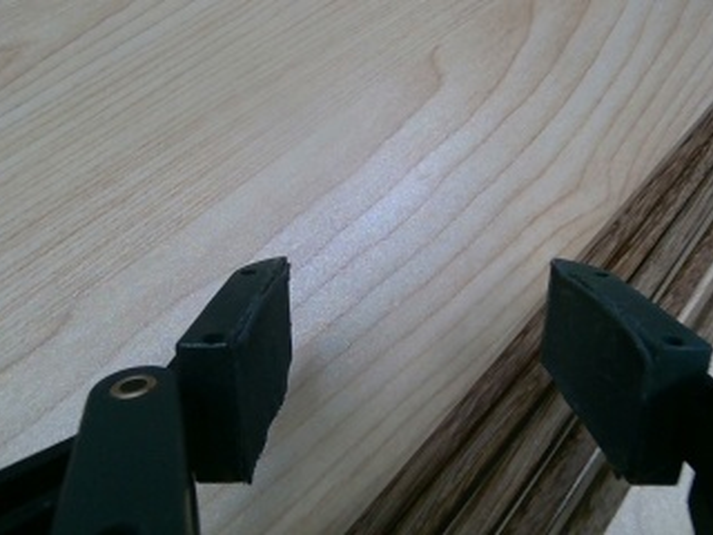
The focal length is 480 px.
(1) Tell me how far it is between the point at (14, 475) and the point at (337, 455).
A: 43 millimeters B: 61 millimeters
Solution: B
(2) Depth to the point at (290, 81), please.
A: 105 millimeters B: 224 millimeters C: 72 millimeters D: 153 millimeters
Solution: D
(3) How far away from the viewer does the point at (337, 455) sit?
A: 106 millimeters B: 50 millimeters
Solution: A
